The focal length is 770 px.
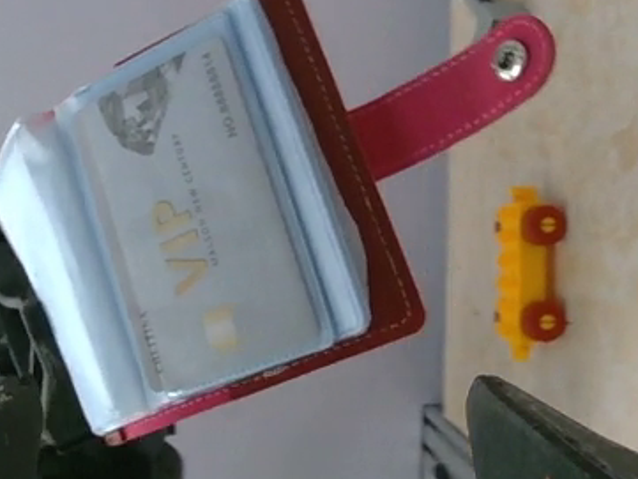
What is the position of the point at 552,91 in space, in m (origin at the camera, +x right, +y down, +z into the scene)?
(0.159, -0.101, 0.542)

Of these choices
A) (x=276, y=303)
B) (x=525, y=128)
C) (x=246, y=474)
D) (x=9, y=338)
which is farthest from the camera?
(x=246, y=474)

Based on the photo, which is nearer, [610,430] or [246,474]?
[610,430]

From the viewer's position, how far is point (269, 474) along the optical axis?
0.810m

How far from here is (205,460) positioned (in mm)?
799

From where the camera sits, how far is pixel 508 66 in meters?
0.198

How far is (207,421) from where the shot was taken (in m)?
0.797

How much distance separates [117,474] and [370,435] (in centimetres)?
45.0

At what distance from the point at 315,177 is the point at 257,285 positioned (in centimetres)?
3.2

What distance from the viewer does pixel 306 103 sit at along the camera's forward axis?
20.6 cm

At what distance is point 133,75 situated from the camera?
0.210 meters

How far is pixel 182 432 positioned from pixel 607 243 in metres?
0.499

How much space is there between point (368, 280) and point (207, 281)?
0.139ft

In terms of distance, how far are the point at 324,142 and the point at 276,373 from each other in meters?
0.063

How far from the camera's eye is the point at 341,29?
801 millimetres

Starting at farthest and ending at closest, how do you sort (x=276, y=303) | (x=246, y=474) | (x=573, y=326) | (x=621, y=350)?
(x=246, y=474) → (x=573, y=326) → (x=621, y=350) → (x=276, y=303)

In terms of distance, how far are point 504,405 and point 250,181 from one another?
3.89 inches

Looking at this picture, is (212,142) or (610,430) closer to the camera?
(212,142)

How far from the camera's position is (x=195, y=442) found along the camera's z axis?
2.615 feet

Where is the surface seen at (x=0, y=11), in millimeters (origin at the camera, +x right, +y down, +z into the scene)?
(-317, -226, 751)

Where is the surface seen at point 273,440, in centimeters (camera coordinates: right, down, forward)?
(-5.0, 21.6, 80.9)

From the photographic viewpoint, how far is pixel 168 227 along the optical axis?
0.674ft

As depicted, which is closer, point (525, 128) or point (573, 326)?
point (573, 326)
